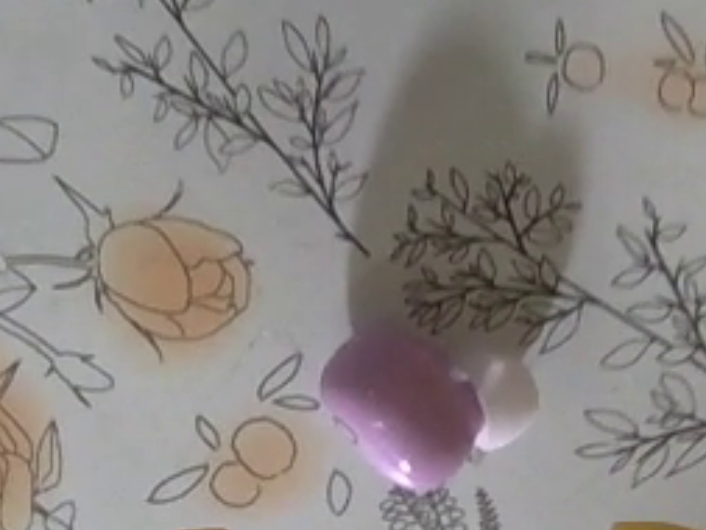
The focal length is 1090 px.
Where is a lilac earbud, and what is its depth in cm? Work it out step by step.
Pixel: (414, 408)
Edge pixels: (364, 332), (481, 448)
Apparent span = sqrt((481 - 364)^2 + (448 - 332)^2) = 165 px
True span ≈ 2.0 cm
Distance = focal length * true span / apparent span = 1090 * 2.0 / 165 = 13.2 cm
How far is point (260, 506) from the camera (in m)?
0.144
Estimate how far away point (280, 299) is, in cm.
13.8
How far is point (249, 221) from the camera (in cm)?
13.6
